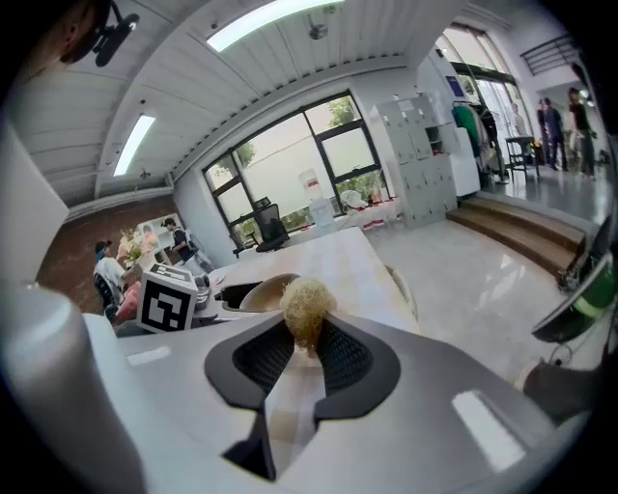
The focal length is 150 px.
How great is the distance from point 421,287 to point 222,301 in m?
1.417

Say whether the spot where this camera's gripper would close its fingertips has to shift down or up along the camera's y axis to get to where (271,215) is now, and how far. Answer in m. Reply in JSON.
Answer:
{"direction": "up", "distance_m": 0.497}

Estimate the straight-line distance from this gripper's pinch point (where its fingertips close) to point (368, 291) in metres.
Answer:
0.153

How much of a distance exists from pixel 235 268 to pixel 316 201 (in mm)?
1760

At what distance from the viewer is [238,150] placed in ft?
8.455

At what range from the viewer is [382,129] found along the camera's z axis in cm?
157.5

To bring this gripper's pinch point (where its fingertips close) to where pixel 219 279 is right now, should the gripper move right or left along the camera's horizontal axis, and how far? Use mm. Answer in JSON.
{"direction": "left", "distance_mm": 350}

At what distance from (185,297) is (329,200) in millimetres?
2729

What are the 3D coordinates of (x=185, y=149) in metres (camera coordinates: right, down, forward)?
(-2.451, -1.865, 2.133)

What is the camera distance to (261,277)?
433mm

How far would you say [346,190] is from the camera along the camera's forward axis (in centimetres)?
254.4

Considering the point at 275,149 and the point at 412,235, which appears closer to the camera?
the point at 412,235

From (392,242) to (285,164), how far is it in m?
2.296

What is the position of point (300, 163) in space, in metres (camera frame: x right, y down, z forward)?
(-0.120, -1.449, 2.525)

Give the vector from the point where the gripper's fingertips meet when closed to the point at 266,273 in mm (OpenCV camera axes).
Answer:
(-123, 49, 337)

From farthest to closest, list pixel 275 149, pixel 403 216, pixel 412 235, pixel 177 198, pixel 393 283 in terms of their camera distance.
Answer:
pixel 177 198 → pixel 275 149 → pixel 403 216 → pixel 412 235 → pixel 393 283

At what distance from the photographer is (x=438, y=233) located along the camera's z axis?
4.987ft

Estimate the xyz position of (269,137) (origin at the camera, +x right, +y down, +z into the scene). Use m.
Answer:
(-0.720, -2.003, 2.420)

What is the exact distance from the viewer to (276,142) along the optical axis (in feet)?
8.014

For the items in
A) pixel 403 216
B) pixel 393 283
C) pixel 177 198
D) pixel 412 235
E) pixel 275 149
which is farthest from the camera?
pixel 177 198

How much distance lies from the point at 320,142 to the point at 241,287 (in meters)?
2.794

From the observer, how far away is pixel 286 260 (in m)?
0.482

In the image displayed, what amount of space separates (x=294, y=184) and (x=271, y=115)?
1.355 meters

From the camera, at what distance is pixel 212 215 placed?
114.31 inches

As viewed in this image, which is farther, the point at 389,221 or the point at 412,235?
the point at 389,221

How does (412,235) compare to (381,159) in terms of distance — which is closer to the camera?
(412,235)

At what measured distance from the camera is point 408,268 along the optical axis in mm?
1288
